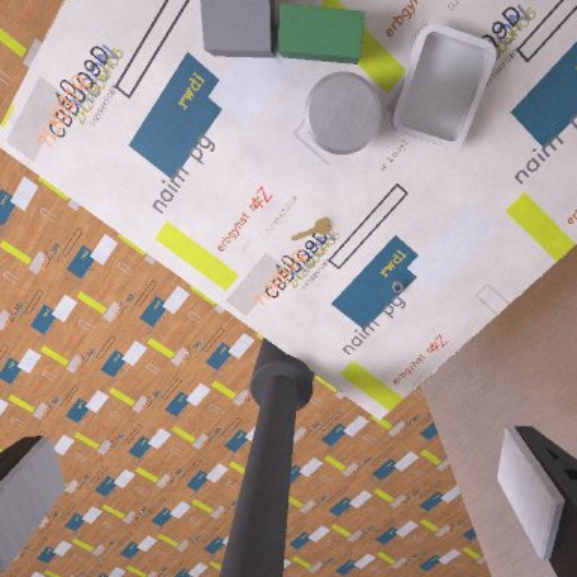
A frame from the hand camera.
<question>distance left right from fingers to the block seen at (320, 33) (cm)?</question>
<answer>right by 1.3 cm</answer>
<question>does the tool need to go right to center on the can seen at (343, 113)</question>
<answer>yes</answer>
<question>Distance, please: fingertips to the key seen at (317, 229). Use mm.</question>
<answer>416 mm</answer>
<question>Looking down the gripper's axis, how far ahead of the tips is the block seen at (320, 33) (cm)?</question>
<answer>37.0 cm</answer>
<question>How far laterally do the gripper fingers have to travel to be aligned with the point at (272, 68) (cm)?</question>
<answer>left by 3.9 cm</answer>
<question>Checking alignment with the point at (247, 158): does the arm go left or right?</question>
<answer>left</answer>
